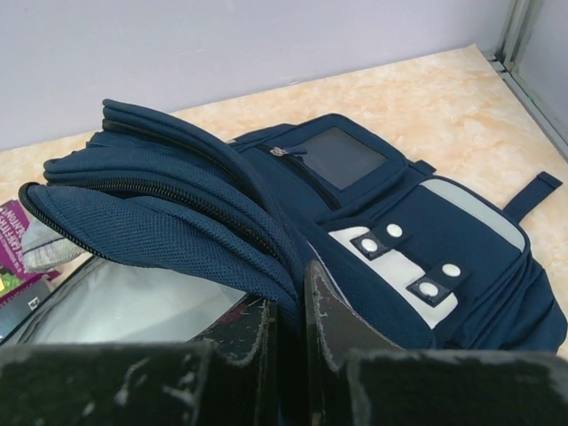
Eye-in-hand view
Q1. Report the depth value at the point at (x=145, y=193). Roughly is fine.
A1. From the lens, the point at (x=145, y=193) is about 13 cm away.

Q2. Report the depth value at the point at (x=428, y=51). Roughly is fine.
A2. From the lens, the point at (x=428, y=51) is about 59 cm away.

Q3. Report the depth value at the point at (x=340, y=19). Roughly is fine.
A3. From the lens, the point at (x=340, y=19) is about 53 cm away.

